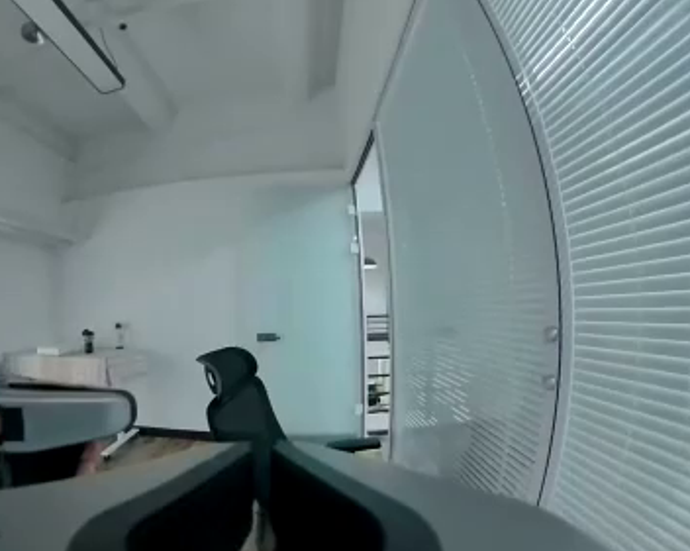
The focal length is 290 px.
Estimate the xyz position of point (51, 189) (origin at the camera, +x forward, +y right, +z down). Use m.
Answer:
(2.229, -3.169, -1.070)

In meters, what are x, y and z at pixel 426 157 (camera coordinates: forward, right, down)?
(1.194, 0.340, -0.475)

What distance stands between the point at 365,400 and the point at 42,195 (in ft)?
13.163

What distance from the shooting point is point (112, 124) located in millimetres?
2497

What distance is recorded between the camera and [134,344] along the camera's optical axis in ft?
7.648

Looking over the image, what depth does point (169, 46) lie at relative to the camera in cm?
193.7

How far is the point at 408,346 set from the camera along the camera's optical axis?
146.3 centimetres

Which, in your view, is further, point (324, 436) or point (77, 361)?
point (324, 436)

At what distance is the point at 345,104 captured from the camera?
2510mm

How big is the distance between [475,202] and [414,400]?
0.921 m

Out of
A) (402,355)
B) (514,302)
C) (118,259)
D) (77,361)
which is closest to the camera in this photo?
(514,302)

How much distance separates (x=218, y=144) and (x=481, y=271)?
2.895 m

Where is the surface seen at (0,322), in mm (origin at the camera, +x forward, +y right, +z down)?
(1536, -3094, 378)

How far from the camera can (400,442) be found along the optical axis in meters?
1.474

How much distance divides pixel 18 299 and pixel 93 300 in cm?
79.1

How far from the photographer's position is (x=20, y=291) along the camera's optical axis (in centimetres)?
180.9

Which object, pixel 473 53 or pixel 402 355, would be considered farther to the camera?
pixel 402 355

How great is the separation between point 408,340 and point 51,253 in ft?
11.976

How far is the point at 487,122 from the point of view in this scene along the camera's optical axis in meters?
0.786

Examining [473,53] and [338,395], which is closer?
[473,53]

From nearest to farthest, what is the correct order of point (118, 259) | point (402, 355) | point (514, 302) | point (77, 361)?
point (514, 302)
point (402, 355)
point (77, 361)
point (118, 259)

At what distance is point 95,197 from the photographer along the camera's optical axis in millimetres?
2474

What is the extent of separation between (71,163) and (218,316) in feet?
8.959
